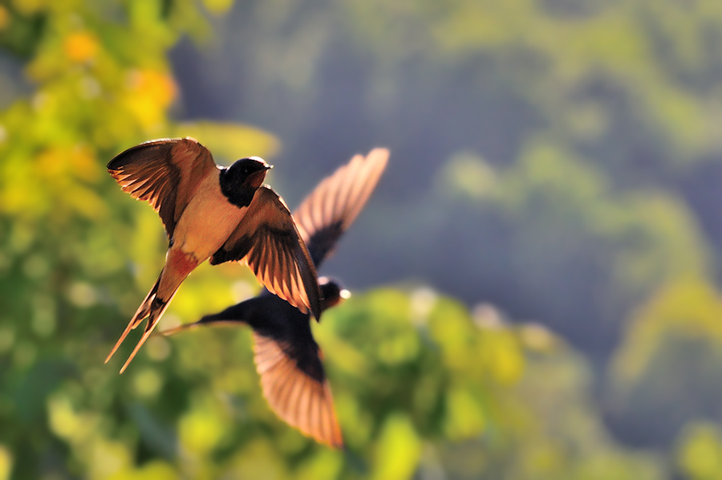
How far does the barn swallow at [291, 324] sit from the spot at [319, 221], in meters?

About 0.121 meters

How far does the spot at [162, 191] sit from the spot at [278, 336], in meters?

About 0.147 meters

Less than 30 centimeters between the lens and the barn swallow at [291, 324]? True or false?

False

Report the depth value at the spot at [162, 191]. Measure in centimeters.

About 53.9 centimeters

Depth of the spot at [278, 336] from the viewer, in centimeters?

About 64.4 centimeters

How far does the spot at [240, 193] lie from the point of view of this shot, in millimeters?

About 525 millimeters

